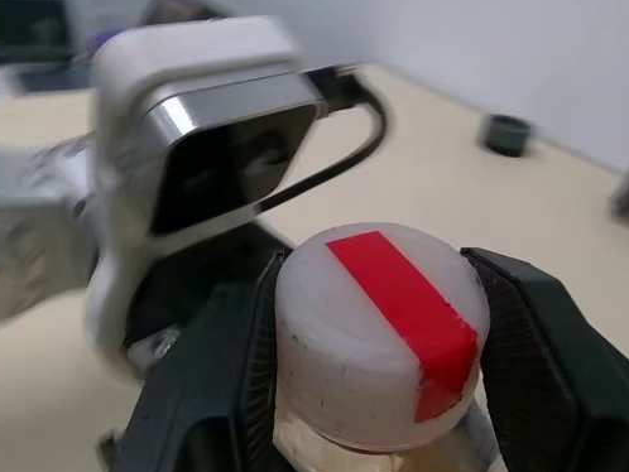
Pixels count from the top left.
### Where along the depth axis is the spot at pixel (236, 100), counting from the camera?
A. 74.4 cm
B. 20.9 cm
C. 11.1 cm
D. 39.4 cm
C

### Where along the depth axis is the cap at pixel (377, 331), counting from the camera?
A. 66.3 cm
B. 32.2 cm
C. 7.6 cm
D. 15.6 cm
C

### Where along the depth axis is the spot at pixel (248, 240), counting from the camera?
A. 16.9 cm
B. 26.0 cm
A

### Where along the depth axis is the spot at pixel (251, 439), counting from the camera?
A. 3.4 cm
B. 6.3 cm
B

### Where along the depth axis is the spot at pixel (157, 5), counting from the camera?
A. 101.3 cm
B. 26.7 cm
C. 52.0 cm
A

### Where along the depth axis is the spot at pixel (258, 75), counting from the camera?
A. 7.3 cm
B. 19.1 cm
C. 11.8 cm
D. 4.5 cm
C

